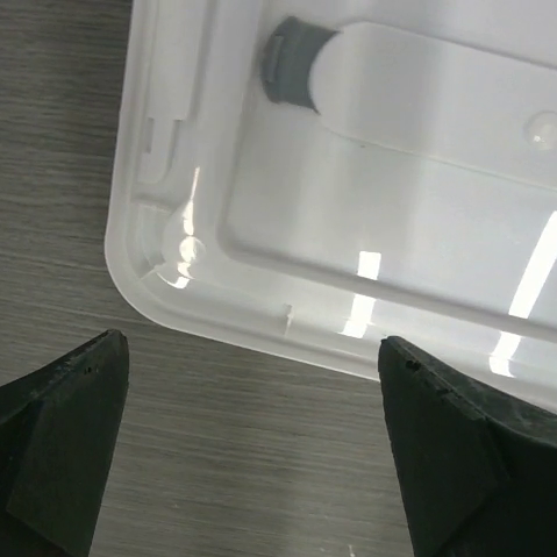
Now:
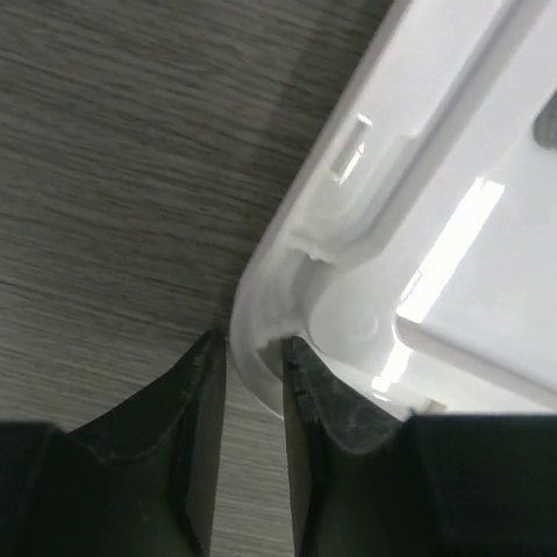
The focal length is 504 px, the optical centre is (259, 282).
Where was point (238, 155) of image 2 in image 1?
[95, 145]
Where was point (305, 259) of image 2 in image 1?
[153, 205]
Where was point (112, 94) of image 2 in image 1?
[16, 123]
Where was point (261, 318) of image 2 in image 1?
[137, 250]
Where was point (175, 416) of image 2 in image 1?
on the gripper
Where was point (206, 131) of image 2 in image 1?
[72, 134]
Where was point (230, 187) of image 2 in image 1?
[96, 166]
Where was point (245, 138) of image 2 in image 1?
[95, 134]
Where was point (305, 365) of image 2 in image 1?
on the gripper
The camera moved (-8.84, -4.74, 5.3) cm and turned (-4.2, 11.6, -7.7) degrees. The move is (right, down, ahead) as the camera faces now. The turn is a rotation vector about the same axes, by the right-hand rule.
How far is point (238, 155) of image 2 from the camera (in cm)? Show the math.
Same point in image 1: (95, 145)
Lens distortion: small
Corrected for the turn = (95, 145) rotated by (4.2, -11.6, 7.7) degrees = (-8, 59)
Parallax in x = -8 - 238 = -246 px
Pixels from centre = -8 - 259 = -267 px
Depth = (focal length * move right - pixels from centre * move ahead) / parallax = (504 * (-8.84) - (-267) * 5.3) / (-246) = (-4455.36 - (-1415.1)) / (-246) = -3040.26 / (-246) = 12.4 cm
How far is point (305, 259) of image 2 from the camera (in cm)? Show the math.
Same point in image 1: (153, 205)
Lens distortion: small
Corrected for the turn = (153, 205) rotated by (4.2, -11.6, 7.7) degrees = (53, 138)
Parallax in x = 53 - 305 = -252 px
Pixels from centre = 53 - 259 = -206 px
Depth = (focal length * move right - pixels from centre * move ahead) / parallax = (504 * (-8.84) - (-206) * 5.3) / (-252) = (-4455.36 - (-1091.8)) / (-252) = -3363.56 / (-252) = 13.3 cm
